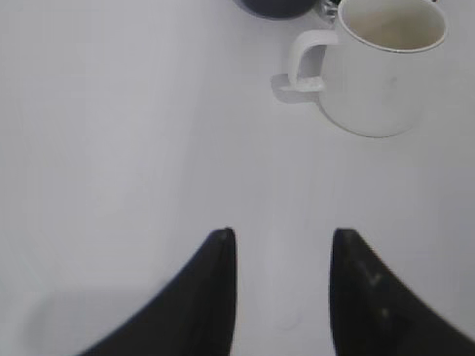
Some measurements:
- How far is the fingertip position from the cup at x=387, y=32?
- 31.4 centimeters
